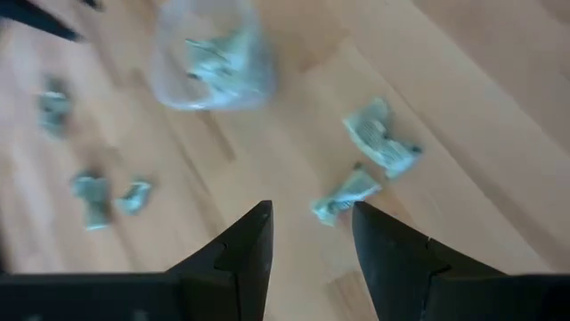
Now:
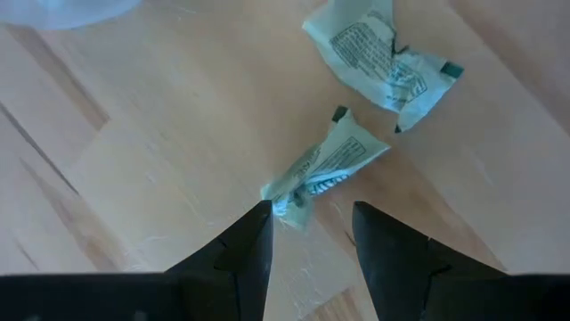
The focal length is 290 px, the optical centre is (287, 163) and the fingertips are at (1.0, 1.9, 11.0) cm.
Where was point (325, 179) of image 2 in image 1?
[347, 200]
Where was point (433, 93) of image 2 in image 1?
[404, 160]
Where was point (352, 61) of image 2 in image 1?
[365, 141]
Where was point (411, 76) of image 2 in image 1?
[393, 151]
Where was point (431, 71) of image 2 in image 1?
[404, 149]
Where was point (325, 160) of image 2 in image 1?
[346, 190]
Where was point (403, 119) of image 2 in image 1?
[389, 172]
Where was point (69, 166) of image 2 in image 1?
[209, 179]
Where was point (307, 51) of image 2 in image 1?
[344, 133]
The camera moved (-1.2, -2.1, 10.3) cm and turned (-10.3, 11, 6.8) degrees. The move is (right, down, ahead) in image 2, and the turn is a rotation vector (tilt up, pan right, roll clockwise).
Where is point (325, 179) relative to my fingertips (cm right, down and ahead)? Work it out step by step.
Same point in image 1: (347, 200)
Lens distortion: small
Without the rotation = (347, 200) rotated by (10.3, -11, -6.8) degrees = (291, 143)
Shift in y = 143 − 179 = -36 px
Pixels from centre = 143 − 163 = -20 px
Depth = (focal length × move down − pixels from centre × move ahead) / shift = (290 × (-2.1) − (-20) × 10.3) / (-36) = (-609 − (-206)) / (-36) = -403 / (-36) = 11.2 cm
Right of the camera = (x − centre x) × depth / focal length = (325 − 287) × 11.2 / 290 = 1.5 cm
Down from the camera = (y − centre y) × depth / focal length = (179 − 163) × 11.2 / 290 = 0.6 cm
From the fingertips = (right, down, depth) − fingertips = (1.5, 0.6, 11.2) − (1.0, 1.9, 11.0) = (0.5, -1.3, 0.2) cm
Is that point where the fingertips would close? maybe
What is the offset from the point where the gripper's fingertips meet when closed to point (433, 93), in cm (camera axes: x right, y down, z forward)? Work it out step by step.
Same point in image 1: (404, 160)
Lens distortion: small
Without the rotation = (404, 160) rotated by (10.3, -11, -6.8) degrees = (341, 99)
Shift in x = 341 − 433 = -92 px
Pixels from centre = 341 − 287 = 54 px
Depth = (focal length × move right − pixels from centre × move ahead) / shift = (290 × (-1.2) − 54 × 10.3) / (-92) = (-348 − 556.2) / (-92) = -904.2 / (-92) = 9.8 cm
Right of the camera = (x − centre x) × depth / focal length = (433 − 287) × 9.8 / 290 = 4.9 cm
Down from the camera = (y − centre y) × depth / focal length = (93 − 163) × 9.8 / 290 = -2.4 cm
From the fingertips = (right, down, depth) − fingertips = (4.9, -2.4, 9.8) − (1.0, 1.9, 11.0) = (3.9, -4.3, -1.2) cm
Is that point where the fingertips would close? no
